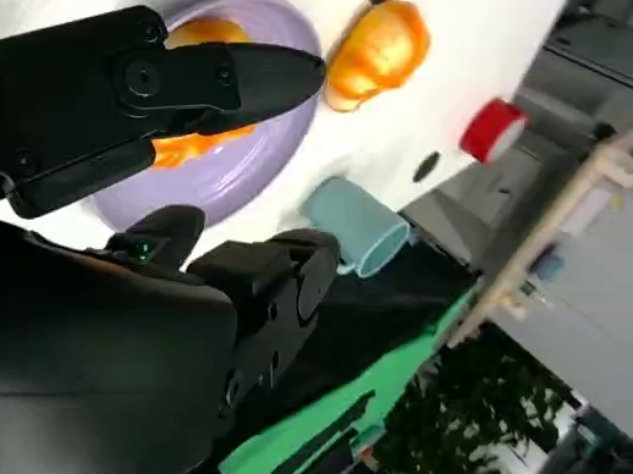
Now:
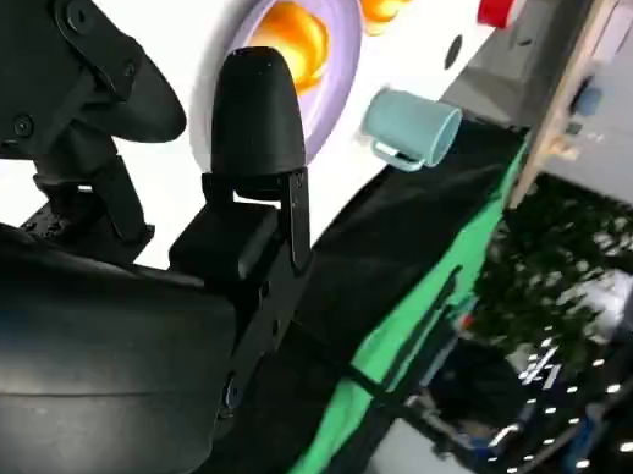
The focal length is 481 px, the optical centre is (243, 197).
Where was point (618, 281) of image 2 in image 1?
[531, 453]
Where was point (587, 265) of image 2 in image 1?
[506, 427]
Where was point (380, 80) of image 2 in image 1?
[335, 163]
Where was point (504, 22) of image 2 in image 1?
[484, 156]
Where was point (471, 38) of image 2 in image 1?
[448, 160]
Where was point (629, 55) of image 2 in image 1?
[595, 236]
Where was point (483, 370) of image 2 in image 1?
out of view
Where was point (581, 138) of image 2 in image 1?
[532, 300]
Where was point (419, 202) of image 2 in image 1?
[352, 311]
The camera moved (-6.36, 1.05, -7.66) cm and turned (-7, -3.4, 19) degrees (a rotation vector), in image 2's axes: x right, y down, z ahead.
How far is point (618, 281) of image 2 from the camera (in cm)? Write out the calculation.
Match in image 1: (531, 453)
Lens distortion: too large to triangulate
Estimated depth ≈ 407.8 cm
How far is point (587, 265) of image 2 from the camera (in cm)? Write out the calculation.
Match in image 1: (506, 427)
Lens distortion: small
Corrected for the turn = (506, 427) rotated by (7, 3.4, -19) degrees = (585, 266)
Shift in x = 585 − 587 = -2 px, too small to triangulate
Estimated depth ≈ 363.1 cm
